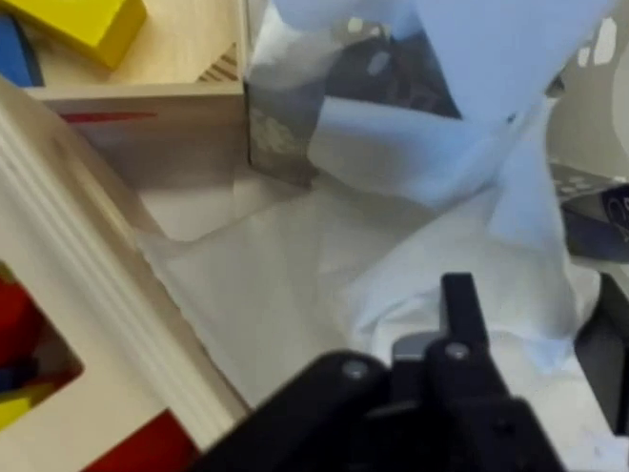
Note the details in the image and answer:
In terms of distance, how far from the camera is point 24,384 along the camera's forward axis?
262 millimetres

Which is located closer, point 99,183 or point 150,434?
point 99,183

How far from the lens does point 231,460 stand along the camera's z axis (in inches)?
3.90

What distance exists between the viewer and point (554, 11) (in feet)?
0.440

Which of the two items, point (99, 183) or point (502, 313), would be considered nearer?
point (502, 313)

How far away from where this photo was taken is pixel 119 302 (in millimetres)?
170

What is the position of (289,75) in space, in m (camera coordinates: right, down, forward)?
(-0.006, -0.041, 0.181)

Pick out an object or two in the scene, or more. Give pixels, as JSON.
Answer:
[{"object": "napkin", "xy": [471, 263]}]

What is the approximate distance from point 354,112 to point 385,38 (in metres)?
0.020

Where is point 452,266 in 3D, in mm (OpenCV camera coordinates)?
(37, 8, 182)

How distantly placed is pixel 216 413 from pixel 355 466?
0.061 meters

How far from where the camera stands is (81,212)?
17.3 cm

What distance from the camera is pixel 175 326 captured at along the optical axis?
0.181 meters

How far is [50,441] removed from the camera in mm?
171

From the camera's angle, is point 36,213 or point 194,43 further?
point 194,43

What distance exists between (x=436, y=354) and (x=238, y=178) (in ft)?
0.646

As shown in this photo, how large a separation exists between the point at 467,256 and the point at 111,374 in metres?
0.092

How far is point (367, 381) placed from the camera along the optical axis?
0.380 ft
